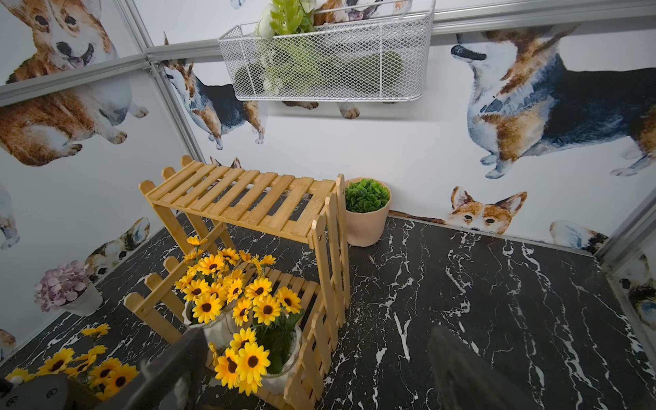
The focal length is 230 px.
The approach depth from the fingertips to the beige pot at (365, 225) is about 15 inches.
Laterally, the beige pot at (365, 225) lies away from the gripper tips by 4 inches right.
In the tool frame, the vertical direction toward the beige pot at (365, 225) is down.
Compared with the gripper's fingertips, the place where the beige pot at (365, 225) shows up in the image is higher.
